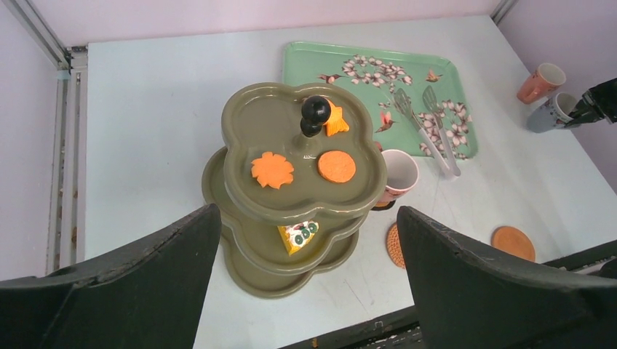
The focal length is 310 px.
Prompt: Tell me the along-axis distance from the gripper's tips to the round orange pastry near column 335, row 163.
Response: 15.5 cm ahead.

Prompt: What depth does the camera see the pinkish cup near column 401, row 166 at?
Response: Somewhere near 56.4 cm.

Prompt: Is the gripper more to the left than the round orange pastry near column 335, row 163 is?
Response: yes

